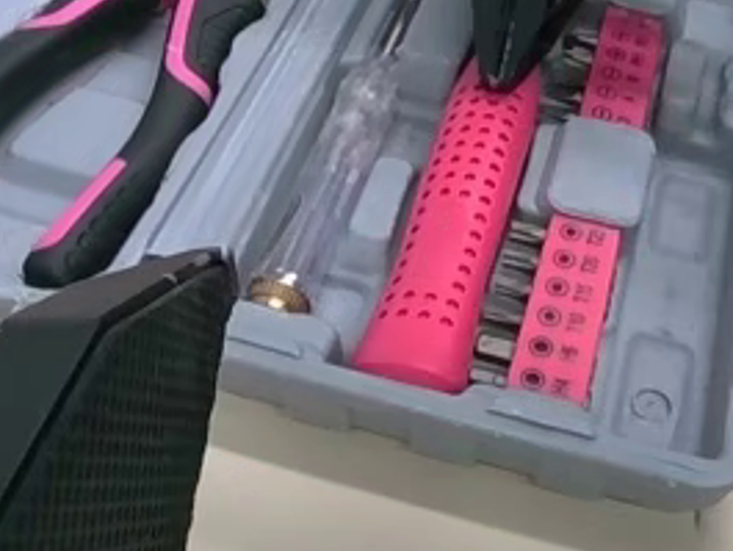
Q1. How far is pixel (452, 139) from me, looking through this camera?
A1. Its depth is about 24.8 cm.

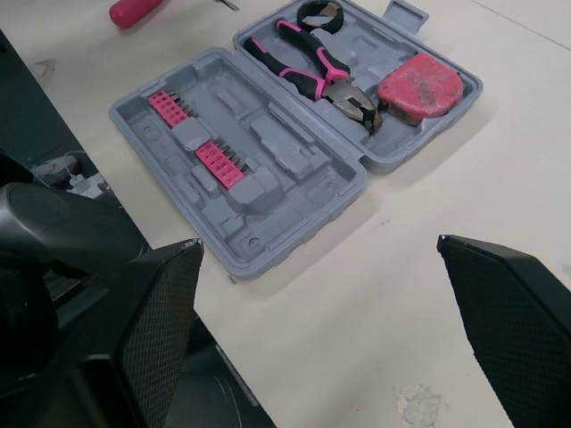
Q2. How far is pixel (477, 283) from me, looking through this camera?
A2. Its depth is about 8.2 cm.

